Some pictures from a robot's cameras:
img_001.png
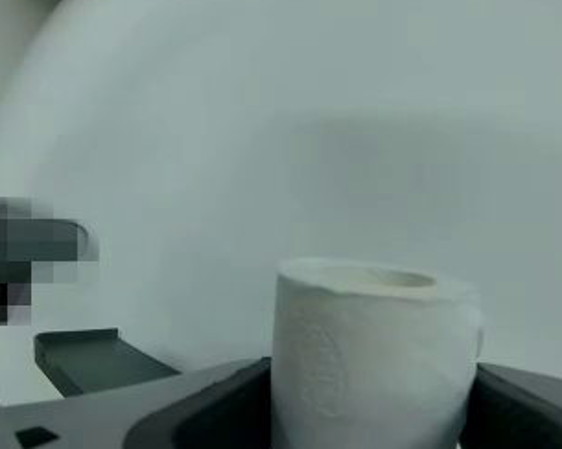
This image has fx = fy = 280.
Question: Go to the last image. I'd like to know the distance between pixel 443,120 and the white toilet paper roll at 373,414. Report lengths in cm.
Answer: 20.2

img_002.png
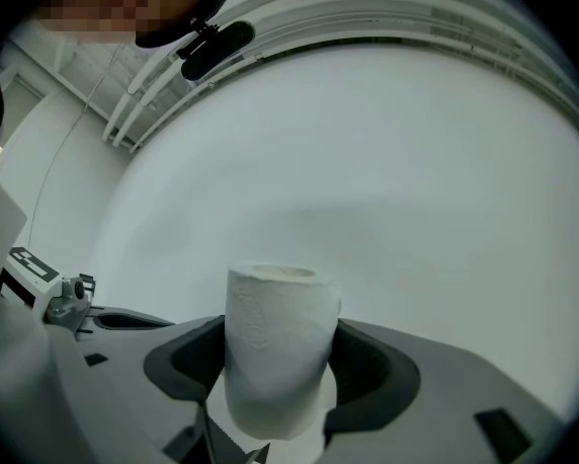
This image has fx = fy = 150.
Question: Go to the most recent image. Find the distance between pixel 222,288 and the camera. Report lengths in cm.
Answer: 19.5

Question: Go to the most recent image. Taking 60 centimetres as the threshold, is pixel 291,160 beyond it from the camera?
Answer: No.

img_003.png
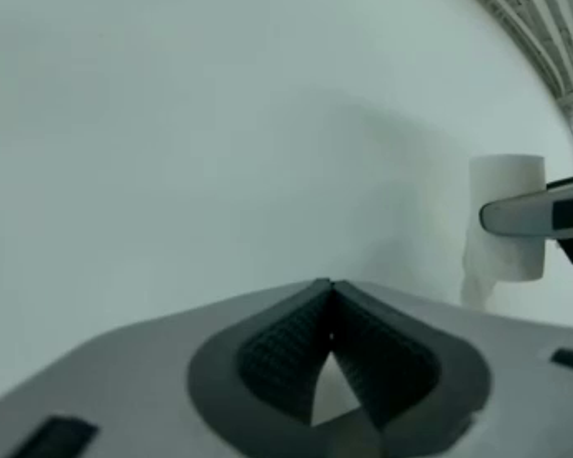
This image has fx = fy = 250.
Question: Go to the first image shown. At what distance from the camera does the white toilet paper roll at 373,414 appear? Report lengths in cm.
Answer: 7.1

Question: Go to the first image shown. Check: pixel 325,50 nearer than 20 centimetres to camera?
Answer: No.

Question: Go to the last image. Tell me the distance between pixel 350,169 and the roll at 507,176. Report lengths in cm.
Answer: 12.8

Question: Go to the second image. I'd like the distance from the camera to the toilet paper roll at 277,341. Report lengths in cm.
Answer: 7.0

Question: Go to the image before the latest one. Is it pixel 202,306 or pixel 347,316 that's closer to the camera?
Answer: pixel 347,316

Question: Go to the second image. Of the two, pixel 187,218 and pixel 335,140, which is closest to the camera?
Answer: pixel 335,140

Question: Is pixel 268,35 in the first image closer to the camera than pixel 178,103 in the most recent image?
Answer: No.

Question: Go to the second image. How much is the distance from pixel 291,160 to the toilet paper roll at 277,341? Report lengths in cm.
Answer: 24.4

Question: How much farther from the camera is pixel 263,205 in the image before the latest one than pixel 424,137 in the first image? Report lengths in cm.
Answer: 3.7

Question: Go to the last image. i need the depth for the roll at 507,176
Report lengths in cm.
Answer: 13.9

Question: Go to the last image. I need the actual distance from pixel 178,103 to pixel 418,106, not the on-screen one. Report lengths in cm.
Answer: 26.8

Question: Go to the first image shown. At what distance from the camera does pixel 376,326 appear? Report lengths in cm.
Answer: 6.9

